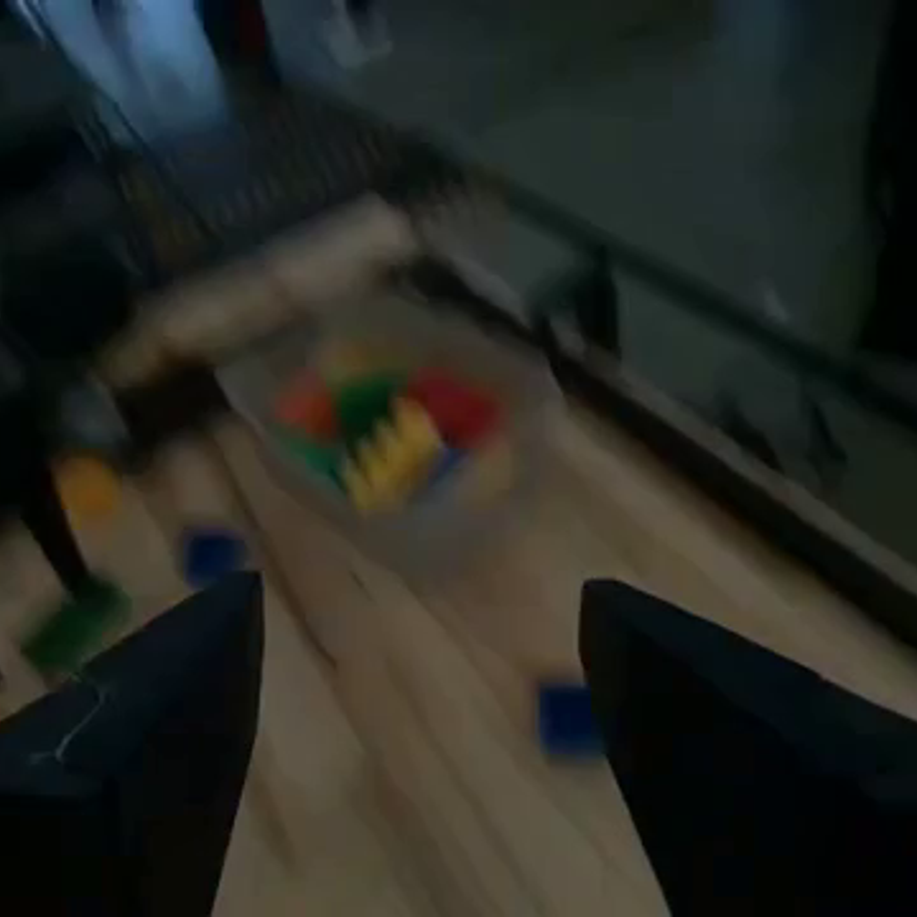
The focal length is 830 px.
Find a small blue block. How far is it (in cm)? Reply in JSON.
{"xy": [569, 737], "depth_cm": 39.4}
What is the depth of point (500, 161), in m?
2.564
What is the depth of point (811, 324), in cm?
177.8
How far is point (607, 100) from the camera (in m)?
2.718
